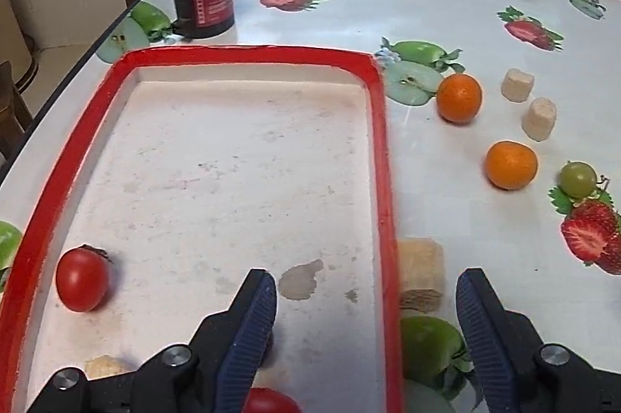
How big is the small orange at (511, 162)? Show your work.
True span ≈ 3.1 cm
Endpoints: (505, 188), (516, 142)
Span in pixels = √((516 − 505)² + (188 − 142)²) = 47 px
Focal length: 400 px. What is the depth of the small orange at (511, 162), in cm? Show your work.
Depth = focal length × true span ÷ span in pixels = 400 × 3.1 ÷ 47 = 26.4 cm
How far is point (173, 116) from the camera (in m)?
0.270
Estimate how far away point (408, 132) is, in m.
0.287
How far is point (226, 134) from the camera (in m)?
0.264
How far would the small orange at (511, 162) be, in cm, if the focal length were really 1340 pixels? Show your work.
Depth = focal length × true span ÷ span in pixels = 1340 × 3.1 ÷ 47 = 88.4 cm
